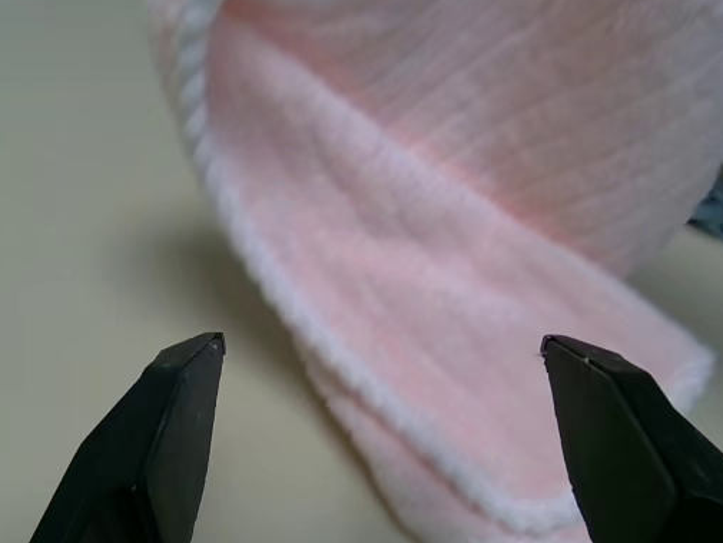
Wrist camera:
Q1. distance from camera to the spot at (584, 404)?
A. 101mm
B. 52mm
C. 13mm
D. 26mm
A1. A. 101mm

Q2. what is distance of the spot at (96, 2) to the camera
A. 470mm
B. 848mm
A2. A. 470mm

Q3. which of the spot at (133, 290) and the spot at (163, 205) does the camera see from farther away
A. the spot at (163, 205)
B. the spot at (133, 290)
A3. A. the spot at (163, 205)

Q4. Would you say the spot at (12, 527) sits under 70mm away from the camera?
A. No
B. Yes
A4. A. No

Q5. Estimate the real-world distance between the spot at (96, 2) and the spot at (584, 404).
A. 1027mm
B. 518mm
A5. B. 518mm

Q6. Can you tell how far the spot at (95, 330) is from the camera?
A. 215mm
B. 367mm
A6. A. 215mm

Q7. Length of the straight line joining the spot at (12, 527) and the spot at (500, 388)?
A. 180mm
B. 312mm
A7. A. 180mm

